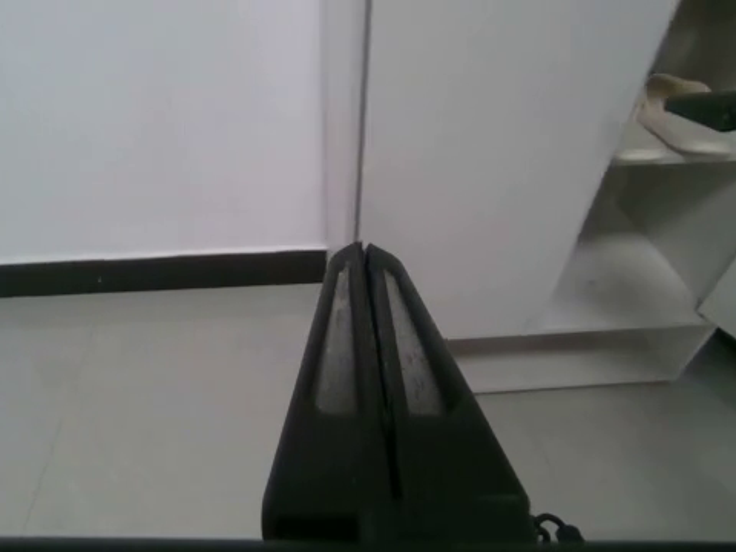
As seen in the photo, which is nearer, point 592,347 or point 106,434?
point 106,434

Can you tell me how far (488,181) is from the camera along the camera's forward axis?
1.388 feet

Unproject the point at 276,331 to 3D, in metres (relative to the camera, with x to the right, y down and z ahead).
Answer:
(-0.128, 0.077, 0.677)

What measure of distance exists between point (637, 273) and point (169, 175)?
0.593 meters

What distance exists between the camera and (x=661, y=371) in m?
0.699

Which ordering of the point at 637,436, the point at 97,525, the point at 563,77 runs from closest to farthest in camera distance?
the point at 563,77, the point at 97,525, the point at 637,436

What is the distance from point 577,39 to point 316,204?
15.16 inches

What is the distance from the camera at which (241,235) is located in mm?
678

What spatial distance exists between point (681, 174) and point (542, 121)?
32.1 centimetres

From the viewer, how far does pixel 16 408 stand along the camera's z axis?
563 mm

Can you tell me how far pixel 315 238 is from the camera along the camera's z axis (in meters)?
0.703

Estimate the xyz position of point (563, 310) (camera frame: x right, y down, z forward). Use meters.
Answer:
(0.223, 0.040, 0.593)

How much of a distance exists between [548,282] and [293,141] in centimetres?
33.4

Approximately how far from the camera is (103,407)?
1.893 ft

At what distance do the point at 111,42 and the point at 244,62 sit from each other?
140 millimetres

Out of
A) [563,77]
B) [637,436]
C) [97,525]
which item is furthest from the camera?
[637,436]

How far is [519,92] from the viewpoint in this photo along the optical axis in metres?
0.376

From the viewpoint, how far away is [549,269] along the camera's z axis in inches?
20.00

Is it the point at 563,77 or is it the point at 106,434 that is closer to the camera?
the point at 563,77

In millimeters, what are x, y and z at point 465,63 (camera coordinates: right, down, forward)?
(66, -148, 353)

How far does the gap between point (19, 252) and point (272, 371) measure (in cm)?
38.3

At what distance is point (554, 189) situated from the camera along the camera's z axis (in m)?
0.442
